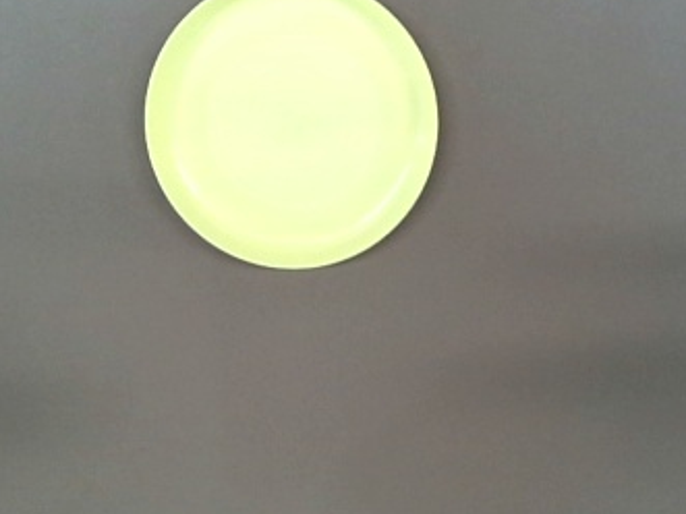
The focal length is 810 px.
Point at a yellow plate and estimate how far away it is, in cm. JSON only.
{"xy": [291, 100], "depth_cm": 51.7}
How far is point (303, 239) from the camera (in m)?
0.539
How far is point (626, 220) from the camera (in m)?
0.544
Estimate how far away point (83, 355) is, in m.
0.563
